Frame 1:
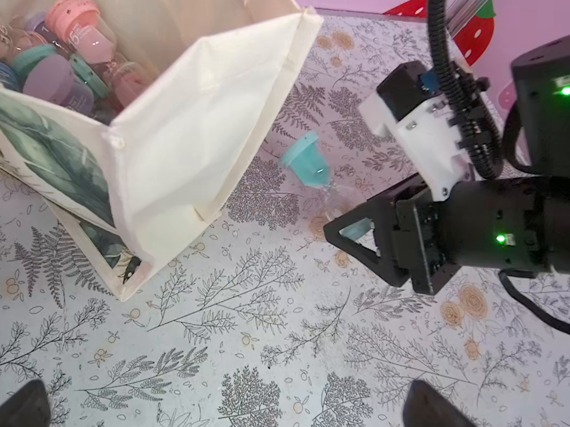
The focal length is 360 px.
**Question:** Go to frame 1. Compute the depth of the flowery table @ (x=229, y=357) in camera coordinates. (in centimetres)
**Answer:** 33.7 cm

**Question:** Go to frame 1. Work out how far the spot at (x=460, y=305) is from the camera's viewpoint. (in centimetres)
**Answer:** 46.5 cm

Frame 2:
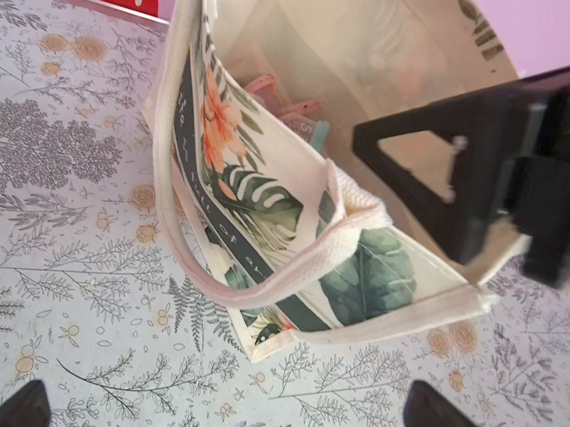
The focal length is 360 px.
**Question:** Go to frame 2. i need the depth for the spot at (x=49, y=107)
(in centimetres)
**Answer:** 36.1 cm

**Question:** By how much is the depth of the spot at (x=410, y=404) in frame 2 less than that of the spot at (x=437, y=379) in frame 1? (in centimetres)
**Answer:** 31.3 cm

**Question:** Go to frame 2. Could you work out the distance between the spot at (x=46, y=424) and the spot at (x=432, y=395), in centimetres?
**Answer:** 9.5 cm

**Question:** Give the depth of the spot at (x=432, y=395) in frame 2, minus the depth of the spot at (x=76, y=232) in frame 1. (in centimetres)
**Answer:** -22.3 cm

